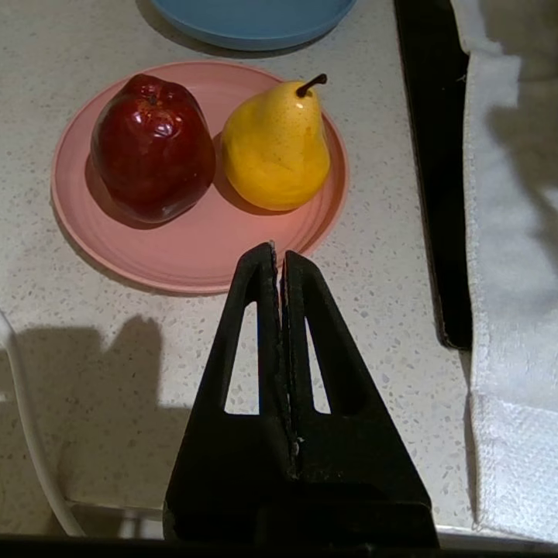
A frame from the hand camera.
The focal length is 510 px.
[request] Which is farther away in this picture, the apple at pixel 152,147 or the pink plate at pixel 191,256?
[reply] Farther: the pink plate
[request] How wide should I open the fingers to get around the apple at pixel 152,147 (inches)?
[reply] Around 3 in, I'd say.
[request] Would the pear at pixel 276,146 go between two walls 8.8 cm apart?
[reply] yes
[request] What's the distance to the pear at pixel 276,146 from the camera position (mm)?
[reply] It's about 292 mm away.
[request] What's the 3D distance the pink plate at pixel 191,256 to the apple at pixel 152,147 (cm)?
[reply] 8 cm
